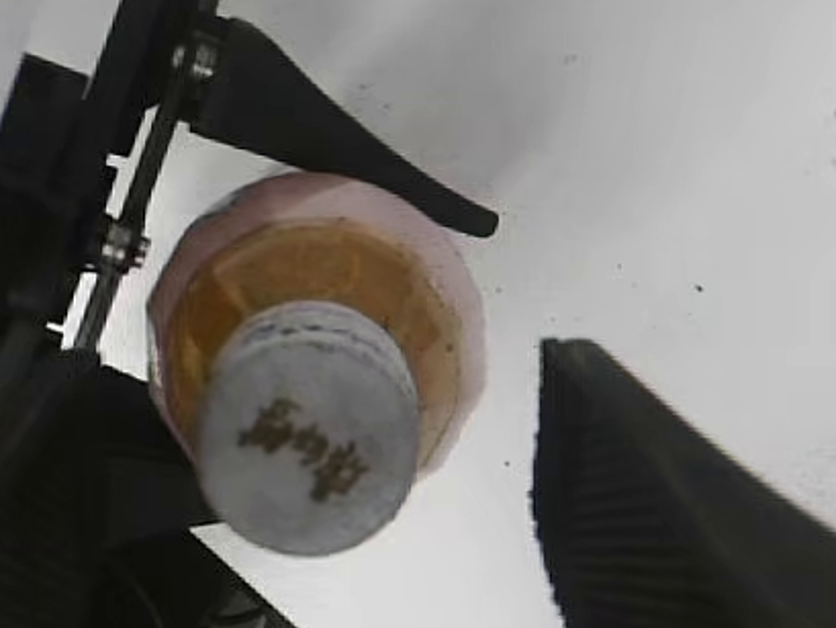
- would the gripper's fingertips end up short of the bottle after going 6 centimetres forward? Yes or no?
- no
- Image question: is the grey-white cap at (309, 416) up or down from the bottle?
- down
